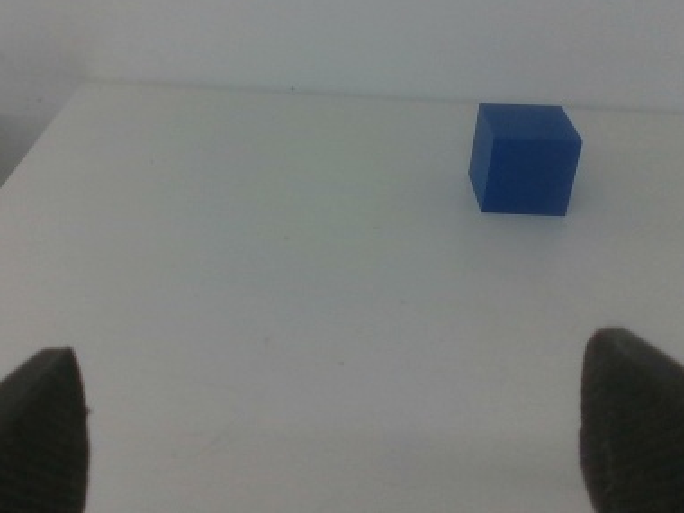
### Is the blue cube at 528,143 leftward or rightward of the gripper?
right

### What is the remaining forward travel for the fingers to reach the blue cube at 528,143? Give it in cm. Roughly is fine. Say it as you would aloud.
thirty-four centimetres

